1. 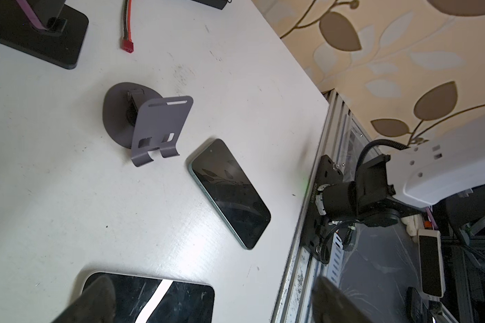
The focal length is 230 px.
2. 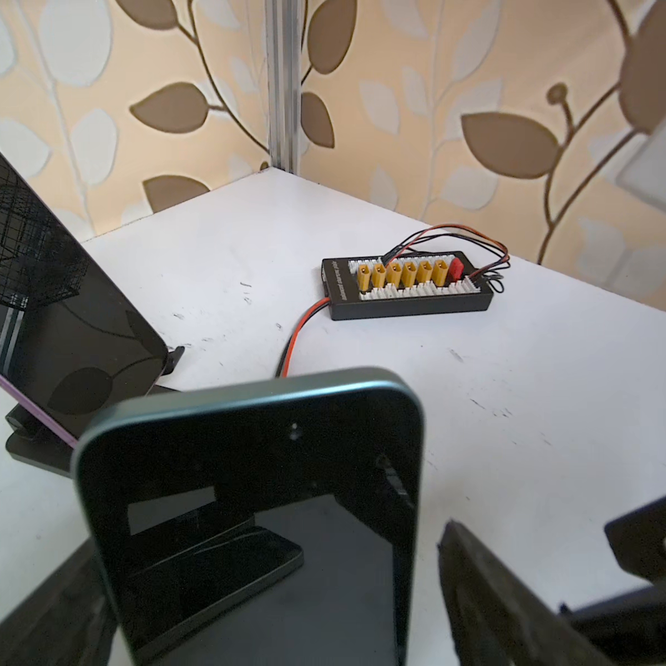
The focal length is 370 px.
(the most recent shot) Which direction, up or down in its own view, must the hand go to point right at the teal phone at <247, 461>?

Up.

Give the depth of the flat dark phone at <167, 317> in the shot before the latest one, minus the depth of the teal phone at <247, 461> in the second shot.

16.6 centimetres.

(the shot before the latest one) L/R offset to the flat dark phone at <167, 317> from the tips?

4.7 centimetres left.

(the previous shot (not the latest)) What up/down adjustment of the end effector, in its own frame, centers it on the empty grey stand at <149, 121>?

1.8 centimetres up.

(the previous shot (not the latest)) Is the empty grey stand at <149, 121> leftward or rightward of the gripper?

Left.

